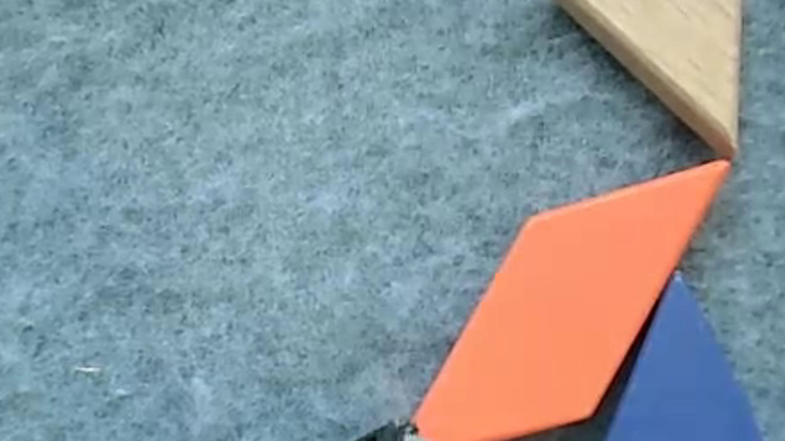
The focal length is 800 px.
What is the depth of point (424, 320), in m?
0.15
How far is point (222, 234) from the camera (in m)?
0.16
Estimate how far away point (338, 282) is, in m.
0.15
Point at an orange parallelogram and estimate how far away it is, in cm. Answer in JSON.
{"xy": [548, 338], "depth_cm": 13.1}
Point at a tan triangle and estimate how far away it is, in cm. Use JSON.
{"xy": [666, 16], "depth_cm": 13.7}
